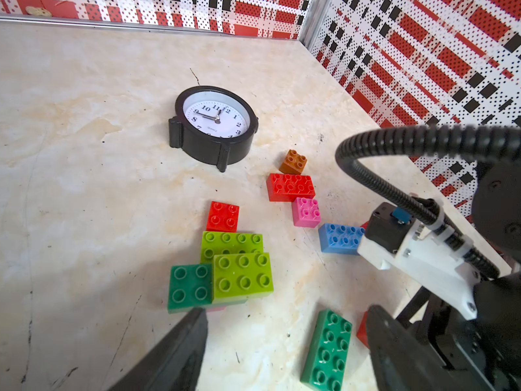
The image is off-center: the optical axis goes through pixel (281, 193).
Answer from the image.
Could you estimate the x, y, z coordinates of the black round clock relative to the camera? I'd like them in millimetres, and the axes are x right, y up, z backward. (-96, 85, -296)
